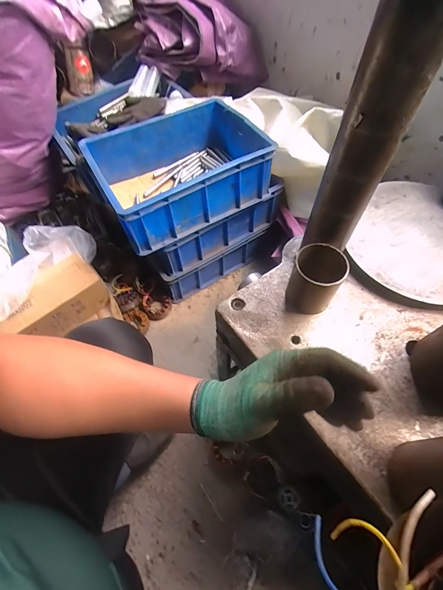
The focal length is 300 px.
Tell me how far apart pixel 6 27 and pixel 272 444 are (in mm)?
1035

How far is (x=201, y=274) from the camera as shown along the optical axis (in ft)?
3.050

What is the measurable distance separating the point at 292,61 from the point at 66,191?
0.889 meters

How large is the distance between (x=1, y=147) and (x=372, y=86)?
83.6 centimetres

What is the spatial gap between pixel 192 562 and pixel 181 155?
101.6 cm

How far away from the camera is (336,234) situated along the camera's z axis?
0.414m

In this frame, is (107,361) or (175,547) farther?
(175,547)

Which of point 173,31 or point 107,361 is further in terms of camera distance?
point 173,31

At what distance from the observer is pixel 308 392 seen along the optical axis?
22.9cm

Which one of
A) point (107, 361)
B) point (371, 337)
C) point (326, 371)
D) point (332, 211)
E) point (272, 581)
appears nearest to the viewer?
point (326, 371)

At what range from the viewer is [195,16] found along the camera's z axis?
2.626ft

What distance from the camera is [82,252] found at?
77.9 centimetres

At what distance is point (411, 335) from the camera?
43.4cm

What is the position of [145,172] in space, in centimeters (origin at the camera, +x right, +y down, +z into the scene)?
(-22.1, -35.9, 86.9)

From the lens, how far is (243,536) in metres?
0.627

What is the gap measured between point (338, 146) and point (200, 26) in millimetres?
715

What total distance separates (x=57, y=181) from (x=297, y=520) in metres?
1.221

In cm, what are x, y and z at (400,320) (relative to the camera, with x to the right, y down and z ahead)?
(26.9, 3.9, 44.7)

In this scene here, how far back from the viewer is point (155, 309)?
947 millimetres

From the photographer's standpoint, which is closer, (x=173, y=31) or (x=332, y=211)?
(x=332, y=211)

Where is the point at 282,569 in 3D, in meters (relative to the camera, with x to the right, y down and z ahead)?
(0.129, 0.576, 0.623)

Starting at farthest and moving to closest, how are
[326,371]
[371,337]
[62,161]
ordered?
[62,161] → [371,337] → [326,371]

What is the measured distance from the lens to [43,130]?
2.515ft
